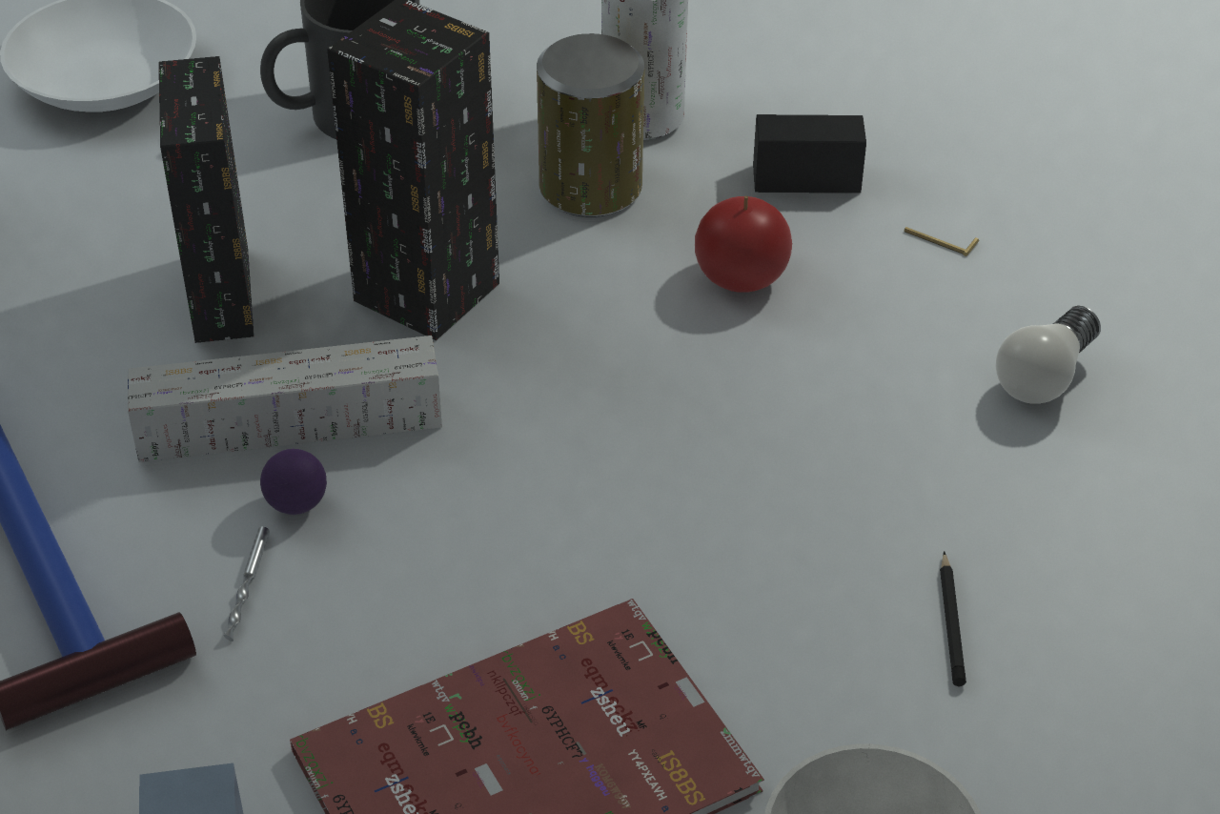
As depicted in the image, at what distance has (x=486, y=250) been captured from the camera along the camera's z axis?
1394 mm

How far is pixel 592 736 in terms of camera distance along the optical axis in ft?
3.738

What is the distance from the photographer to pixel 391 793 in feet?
3.647

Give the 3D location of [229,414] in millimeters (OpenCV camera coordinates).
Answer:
(-234, 4, 1288)

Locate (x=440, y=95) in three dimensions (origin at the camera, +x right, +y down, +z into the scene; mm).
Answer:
(-103, -189, 1270)

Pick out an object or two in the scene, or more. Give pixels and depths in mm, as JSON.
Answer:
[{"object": "can", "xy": [590, 124], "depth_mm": 1421}, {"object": "hex key", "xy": [942, 242], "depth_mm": 1458}]

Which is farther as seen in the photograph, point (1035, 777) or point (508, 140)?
point (508, 140)

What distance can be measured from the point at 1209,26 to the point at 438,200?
0.698 meters

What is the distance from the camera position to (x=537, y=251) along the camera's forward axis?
4.772 ft

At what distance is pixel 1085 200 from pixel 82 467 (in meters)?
0.721

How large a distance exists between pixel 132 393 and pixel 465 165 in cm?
25.2

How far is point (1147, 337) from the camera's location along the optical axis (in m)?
1.393

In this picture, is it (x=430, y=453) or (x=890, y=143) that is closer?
(x=430, y=453)

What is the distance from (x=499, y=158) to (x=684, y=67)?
150 mm

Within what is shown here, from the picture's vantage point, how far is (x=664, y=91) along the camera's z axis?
4.972ft

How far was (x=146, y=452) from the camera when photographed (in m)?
1.298

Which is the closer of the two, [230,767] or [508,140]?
[230,767]

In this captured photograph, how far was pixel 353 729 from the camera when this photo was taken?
44.95 inches
